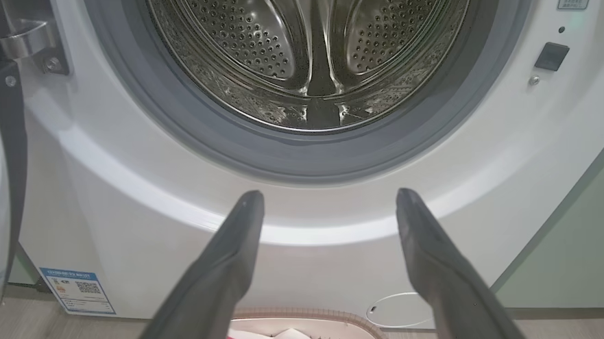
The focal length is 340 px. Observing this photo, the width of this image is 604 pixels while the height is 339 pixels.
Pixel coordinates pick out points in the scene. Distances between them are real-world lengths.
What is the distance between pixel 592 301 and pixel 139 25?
772 millimetres

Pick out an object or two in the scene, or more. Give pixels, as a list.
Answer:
- drum (313, 24)

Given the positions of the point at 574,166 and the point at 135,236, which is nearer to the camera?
the point at 574,166

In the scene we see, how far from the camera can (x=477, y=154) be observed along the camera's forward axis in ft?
1.085

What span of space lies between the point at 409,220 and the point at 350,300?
0.430 m

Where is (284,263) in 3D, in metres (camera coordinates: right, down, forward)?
(-0.022, 0.117, 0.420)

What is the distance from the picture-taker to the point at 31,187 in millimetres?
358

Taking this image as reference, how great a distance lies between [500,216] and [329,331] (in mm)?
260

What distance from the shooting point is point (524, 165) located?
31.6 centimetres

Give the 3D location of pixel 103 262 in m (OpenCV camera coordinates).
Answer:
(-0.244, 0.115, 0.433)

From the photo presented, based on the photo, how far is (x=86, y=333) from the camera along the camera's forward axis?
0.537 m

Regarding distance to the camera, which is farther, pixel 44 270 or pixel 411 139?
pixel 44 270

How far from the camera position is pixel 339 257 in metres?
0.412

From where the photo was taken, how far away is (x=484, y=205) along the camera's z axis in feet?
1.153

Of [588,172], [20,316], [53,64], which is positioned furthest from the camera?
[20,316]

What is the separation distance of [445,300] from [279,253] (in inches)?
13.99

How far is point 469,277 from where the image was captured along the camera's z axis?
66 millimetres

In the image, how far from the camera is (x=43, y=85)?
30.5cm
